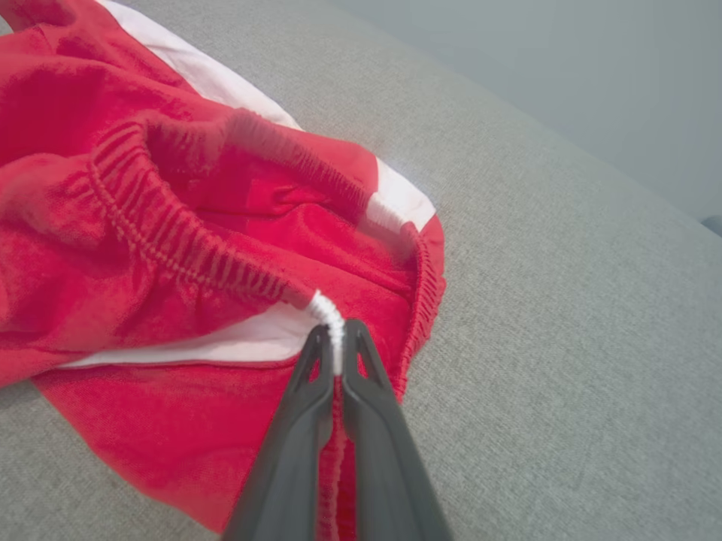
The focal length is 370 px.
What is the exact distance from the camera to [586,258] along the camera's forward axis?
21.8 cm

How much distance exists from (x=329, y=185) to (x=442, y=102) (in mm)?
157

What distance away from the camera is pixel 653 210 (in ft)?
0.872

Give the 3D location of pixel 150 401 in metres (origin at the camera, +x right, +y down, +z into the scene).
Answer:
(-0.074, 0.046, 0.125)

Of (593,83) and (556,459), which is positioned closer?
(556,459)

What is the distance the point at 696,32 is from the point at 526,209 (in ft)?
1.168

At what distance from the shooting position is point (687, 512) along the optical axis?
15.7 centimetres

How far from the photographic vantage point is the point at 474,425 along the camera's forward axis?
15.2 centimetres

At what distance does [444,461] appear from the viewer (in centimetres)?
14.3

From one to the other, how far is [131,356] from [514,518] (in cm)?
15.0

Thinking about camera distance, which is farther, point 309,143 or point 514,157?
point 514,157

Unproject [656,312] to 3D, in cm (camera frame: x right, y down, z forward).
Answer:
(16.1, 2.3, 21.2)

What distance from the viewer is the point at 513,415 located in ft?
0.521

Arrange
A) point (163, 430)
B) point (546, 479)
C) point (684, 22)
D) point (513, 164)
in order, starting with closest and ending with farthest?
point (163, 430) → point (546, 479) → point (513, 164) → point (684, 22)

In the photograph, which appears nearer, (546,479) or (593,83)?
(546,479)

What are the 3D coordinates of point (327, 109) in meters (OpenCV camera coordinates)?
(-0.021, -0.102, 0.233)

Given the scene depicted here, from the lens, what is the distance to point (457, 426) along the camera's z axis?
5.93 inches

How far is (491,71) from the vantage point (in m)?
0.521

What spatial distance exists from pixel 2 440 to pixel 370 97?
0.847 ft

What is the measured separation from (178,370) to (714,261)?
326 mm

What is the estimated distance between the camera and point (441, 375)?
15.9cm

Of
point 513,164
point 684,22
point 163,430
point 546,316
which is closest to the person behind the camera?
point 163,430

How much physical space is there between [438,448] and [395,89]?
233 mm
